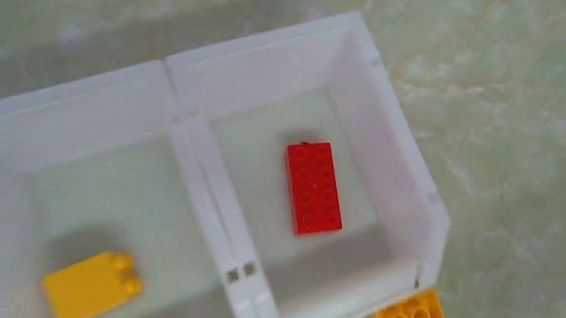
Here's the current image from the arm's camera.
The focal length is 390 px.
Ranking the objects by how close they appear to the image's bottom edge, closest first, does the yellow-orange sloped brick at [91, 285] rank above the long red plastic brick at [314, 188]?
Yes.
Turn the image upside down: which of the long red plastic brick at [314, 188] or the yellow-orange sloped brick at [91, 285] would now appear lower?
The long red plastic brick.
